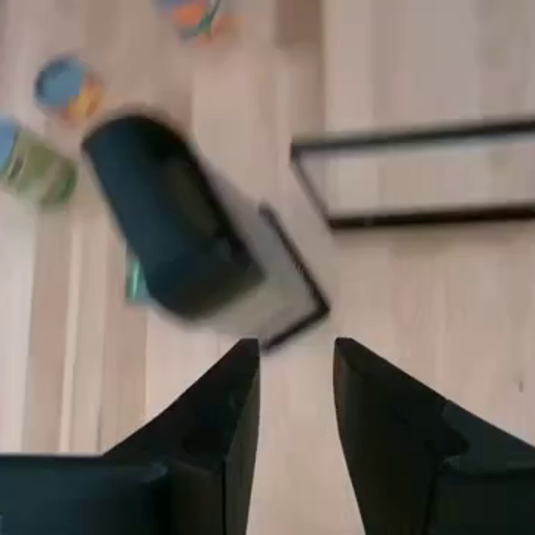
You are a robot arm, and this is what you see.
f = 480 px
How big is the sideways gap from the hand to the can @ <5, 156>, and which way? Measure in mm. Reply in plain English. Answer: Measured sideways from the fingers, the position of the can @ <5, 156> is 238 mm to the left.
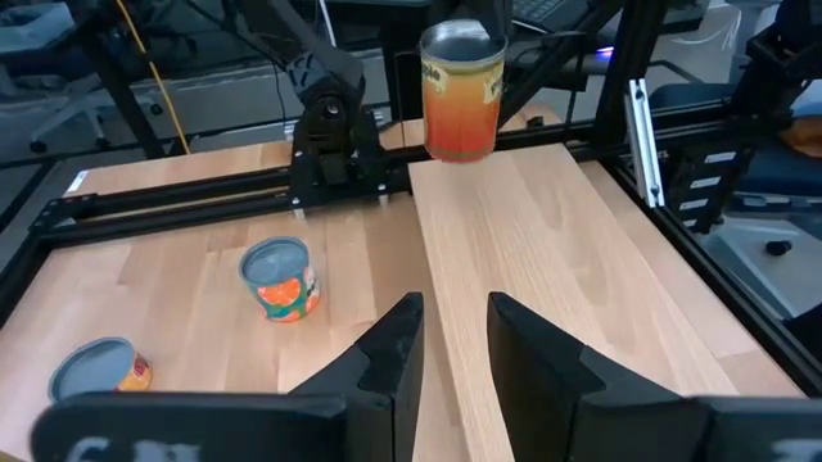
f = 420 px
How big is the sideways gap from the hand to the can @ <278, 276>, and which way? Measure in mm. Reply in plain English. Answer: Measured sideways from the fingers, the position of the can @ <278, 276> is 136 mm to the left.
